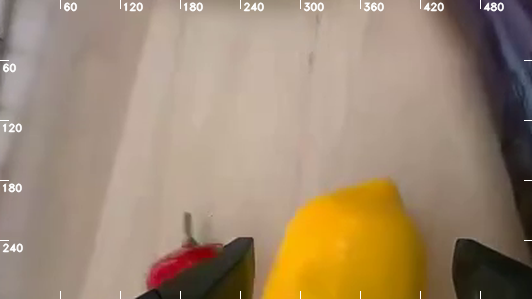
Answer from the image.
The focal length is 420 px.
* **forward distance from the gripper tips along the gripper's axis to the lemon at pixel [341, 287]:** 12 mm
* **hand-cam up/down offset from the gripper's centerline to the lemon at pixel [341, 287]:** 17 mm down
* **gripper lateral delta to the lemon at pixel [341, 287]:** 3 mm left
